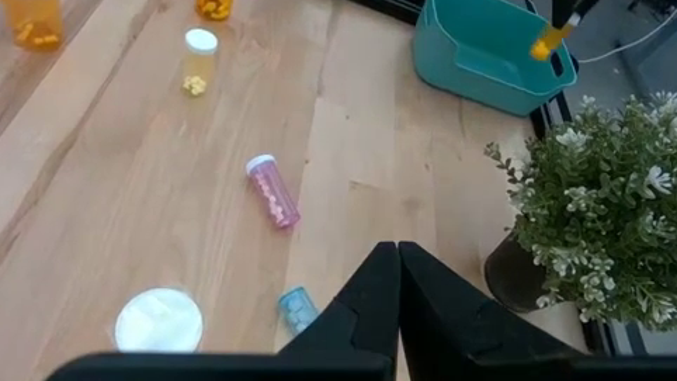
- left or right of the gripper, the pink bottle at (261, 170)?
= left
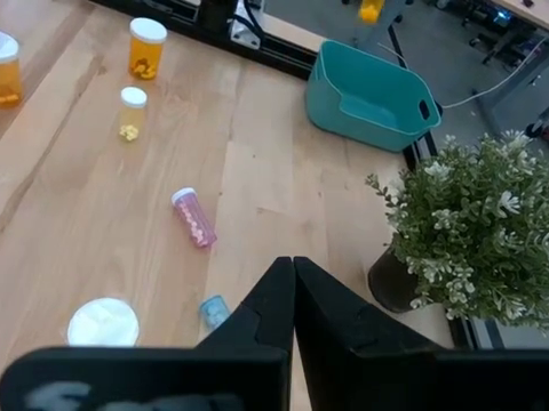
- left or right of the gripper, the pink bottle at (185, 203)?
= left
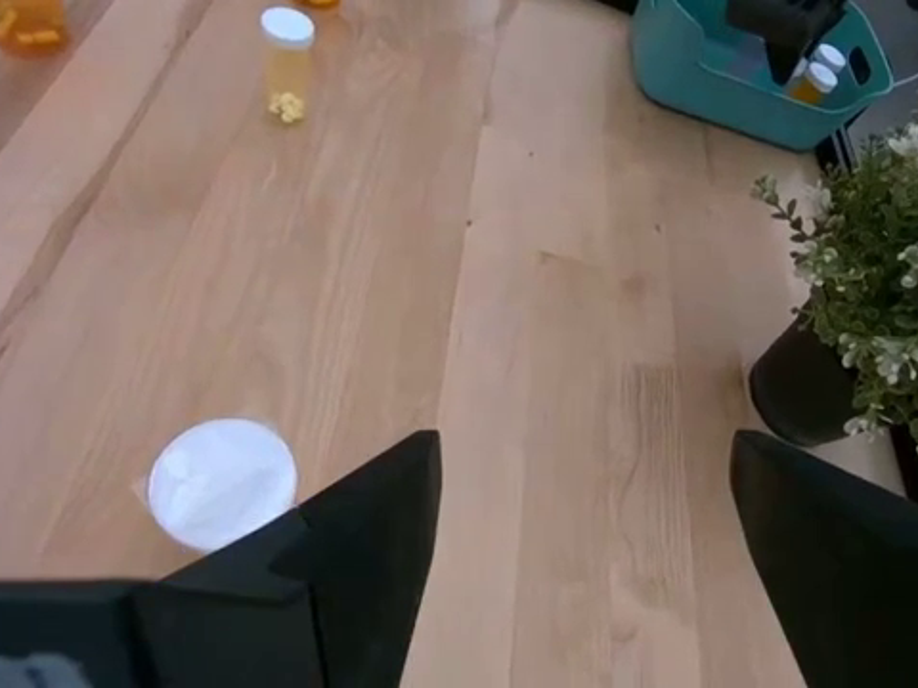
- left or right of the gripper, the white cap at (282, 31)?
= left
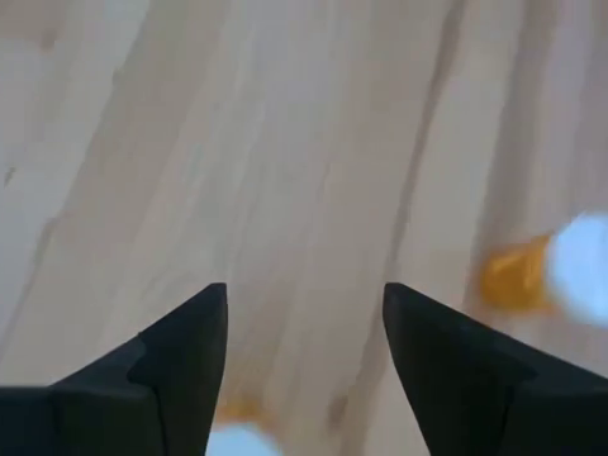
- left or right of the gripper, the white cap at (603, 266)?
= right
